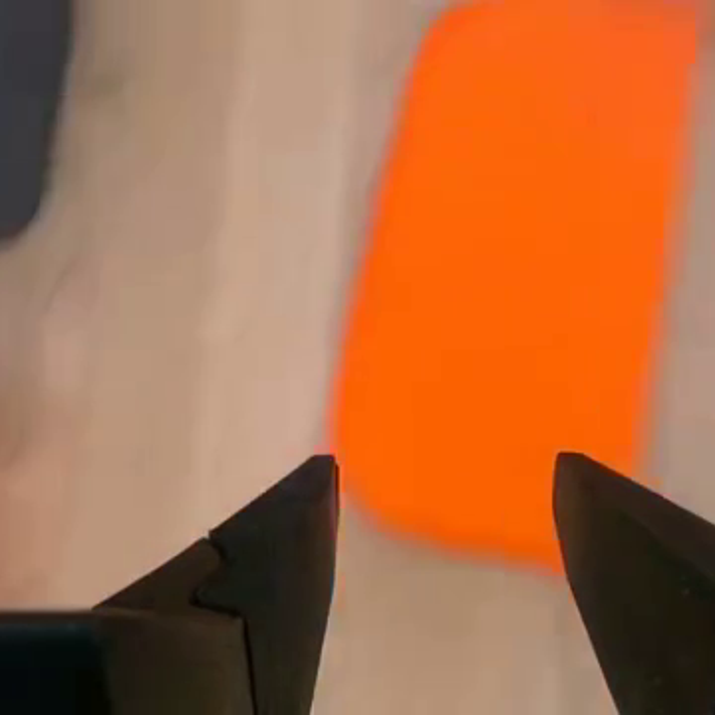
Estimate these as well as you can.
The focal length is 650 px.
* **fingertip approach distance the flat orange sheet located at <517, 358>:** 0.103 m
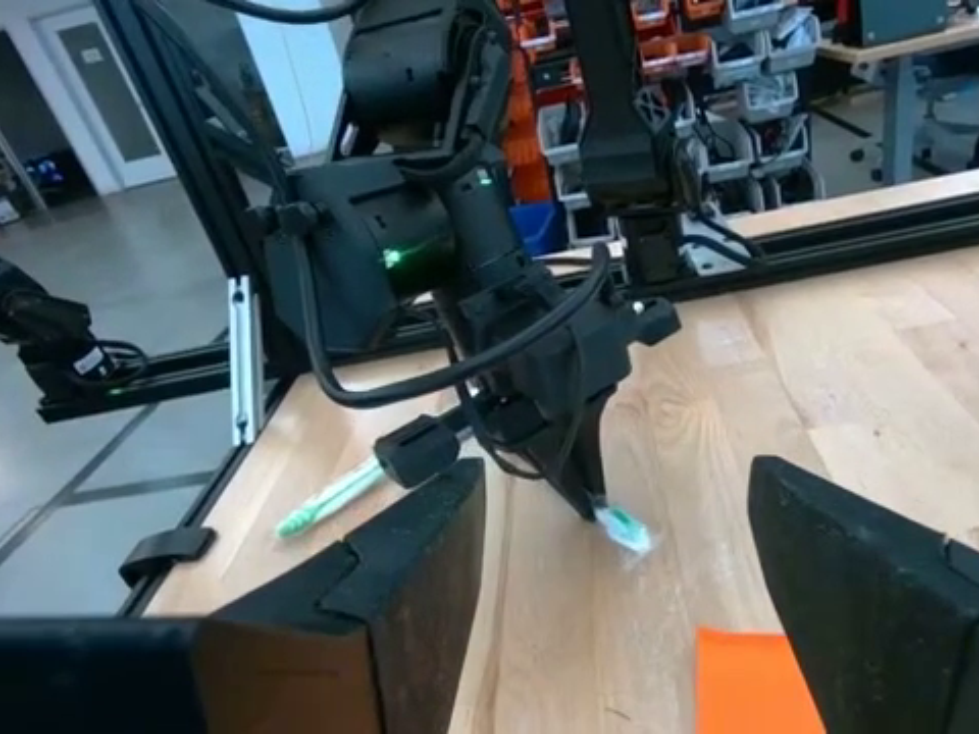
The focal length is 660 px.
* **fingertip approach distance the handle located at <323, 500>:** 0.286 m
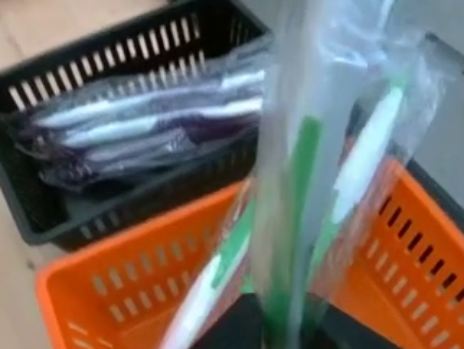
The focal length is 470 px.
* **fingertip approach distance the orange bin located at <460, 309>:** 0.064 m
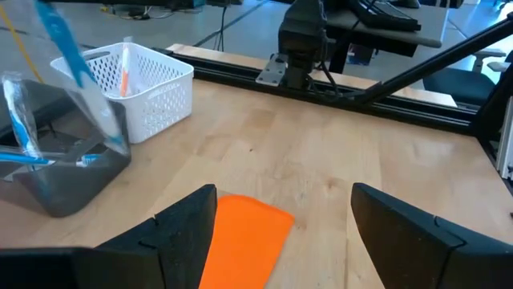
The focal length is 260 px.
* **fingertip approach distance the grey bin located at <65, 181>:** 0.145 m
